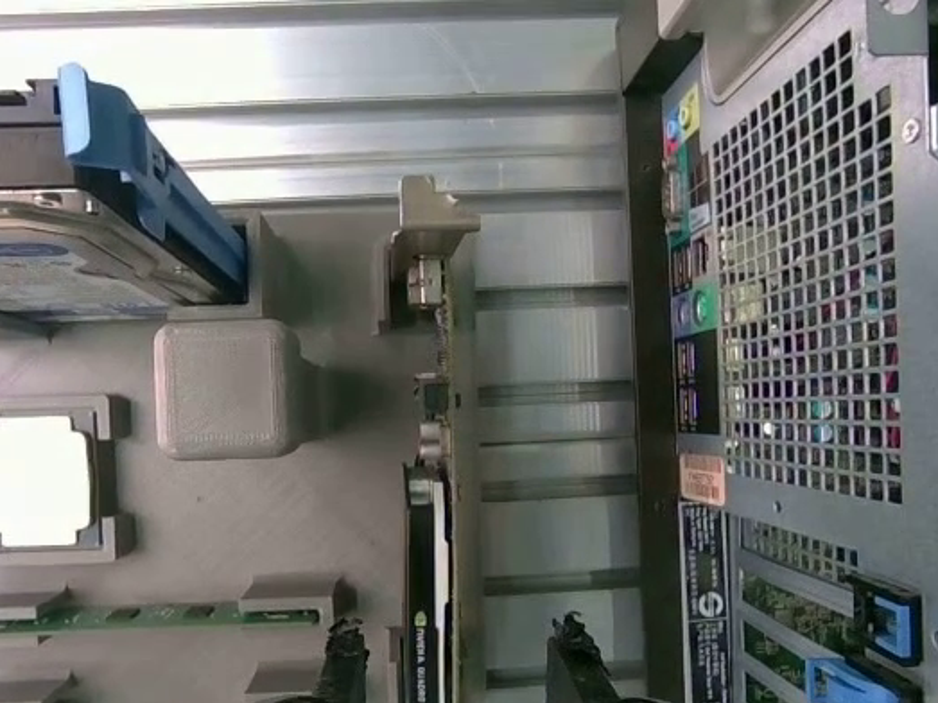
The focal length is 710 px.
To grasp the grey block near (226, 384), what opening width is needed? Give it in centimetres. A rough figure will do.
3

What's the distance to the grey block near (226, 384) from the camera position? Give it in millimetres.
145

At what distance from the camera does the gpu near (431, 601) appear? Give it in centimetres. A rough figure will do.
21

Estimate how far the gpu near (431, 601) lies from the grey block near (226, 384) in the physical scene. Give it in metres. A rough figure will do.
0.10

